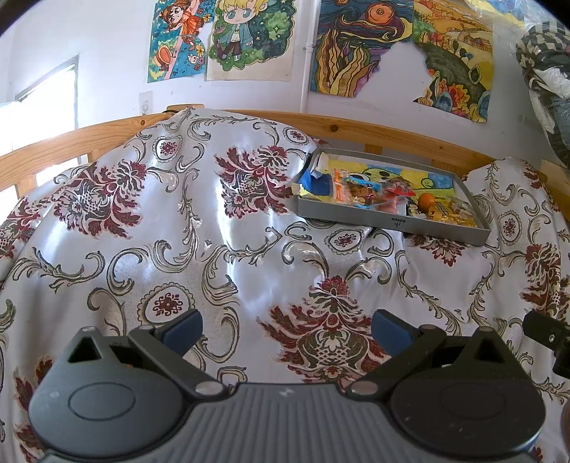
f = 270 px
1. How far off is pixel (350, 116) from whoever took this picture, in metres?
0.646 metres.
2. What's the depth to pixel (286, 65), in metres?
0.605 metres.
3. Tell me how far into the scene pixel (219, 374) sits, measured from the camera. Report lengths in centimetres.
22.4 centimetres.
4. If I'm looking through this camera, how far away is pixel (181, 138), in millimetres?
457 millimetres.
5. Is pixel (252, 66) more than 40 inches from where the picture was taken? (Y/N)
N.
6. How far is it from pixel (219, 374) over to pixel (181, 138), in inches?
17.0 inches.
